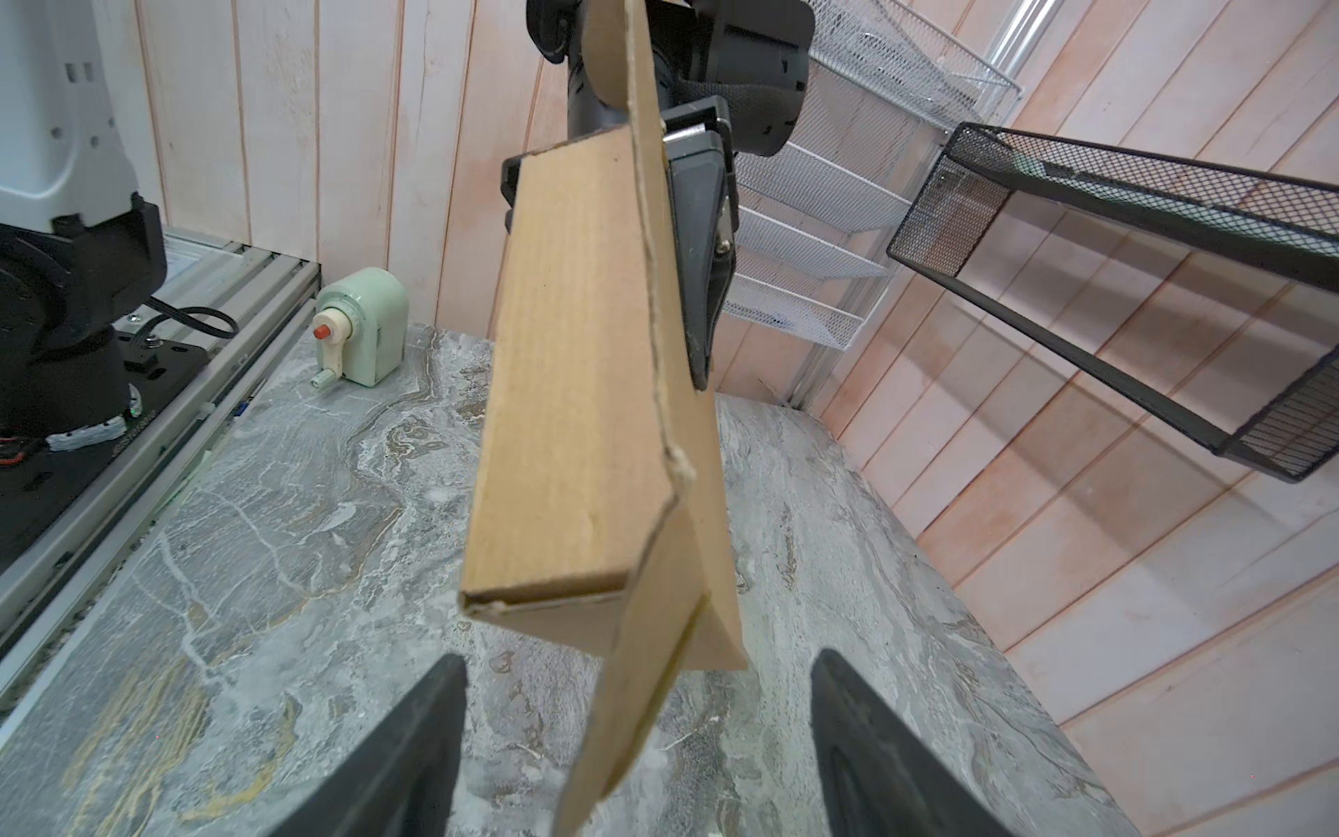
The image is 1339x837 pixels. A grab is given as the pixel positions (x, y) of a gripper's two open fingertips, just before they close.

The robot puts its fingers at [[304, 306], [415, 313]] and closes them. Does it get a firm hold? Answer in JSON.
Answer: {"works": true}

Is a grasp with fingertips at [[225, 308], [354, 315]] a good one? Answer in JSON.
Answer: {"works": false, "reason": "finger_hits_object"}

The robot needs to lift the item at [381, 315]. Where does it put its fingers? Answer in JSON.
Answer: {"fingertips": [[305, 310], [415, 316]]}

